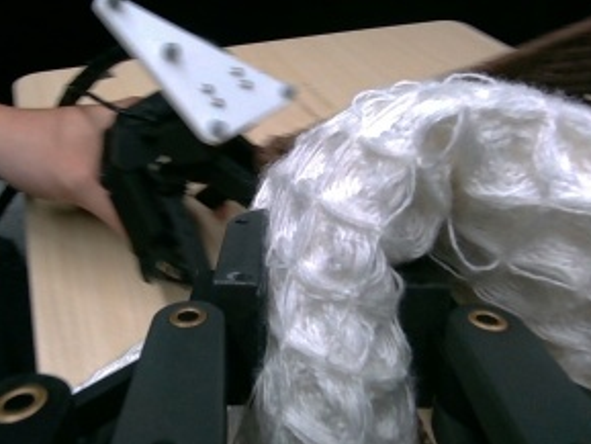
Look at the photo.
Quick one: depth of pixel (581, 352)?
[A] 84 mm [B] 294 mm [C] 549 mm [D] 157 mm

A

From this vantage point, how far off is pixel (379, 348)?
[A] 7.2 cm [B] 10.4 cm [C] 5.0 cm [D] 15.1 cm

A

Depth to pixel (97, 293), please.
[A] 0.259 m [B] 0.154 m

A

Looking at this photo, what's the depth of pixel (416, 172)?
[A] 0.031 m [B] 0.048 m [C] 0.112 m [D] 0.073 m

D

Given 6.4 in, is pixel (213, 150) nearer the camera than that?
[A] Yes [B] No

B

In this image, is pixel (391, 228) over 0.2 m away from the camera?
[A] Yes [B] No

B

